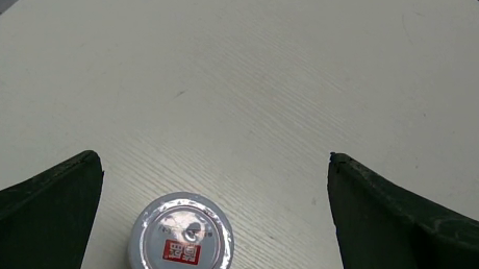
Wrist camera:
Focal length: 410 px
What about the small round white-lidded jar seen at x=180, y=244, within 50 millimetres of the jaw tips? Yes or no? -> no
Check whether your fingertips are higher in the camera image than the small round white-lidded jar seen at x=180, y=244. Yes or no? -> yes
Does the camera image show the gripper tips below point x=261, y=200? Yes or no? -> no
